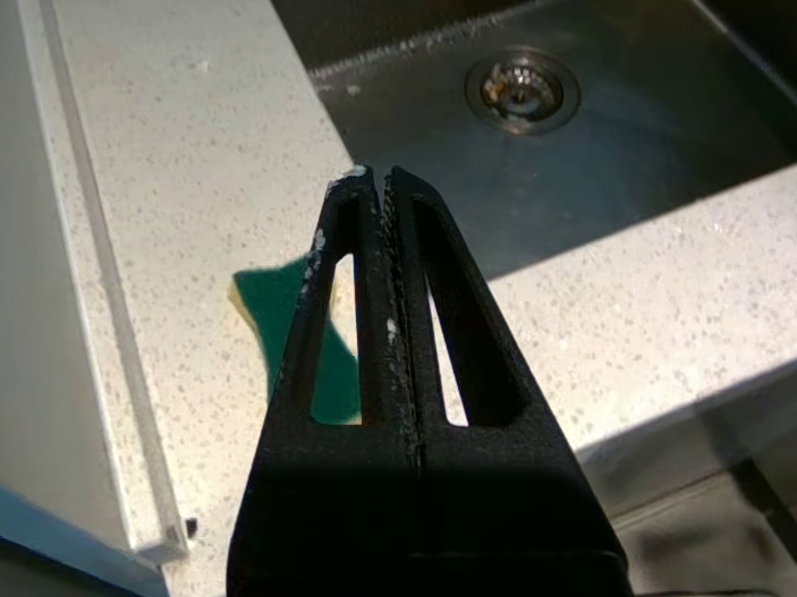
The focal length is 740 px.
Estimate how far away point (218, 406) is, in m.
0.38
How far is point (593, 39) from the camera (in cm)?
80.6
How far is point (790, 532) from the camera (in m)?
1.07
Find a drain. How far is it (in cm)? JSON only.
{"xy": [520, 79], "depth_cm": 78.3}
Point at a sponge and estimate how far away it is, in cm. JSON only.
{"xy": [263, 289], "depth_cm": 38.7}
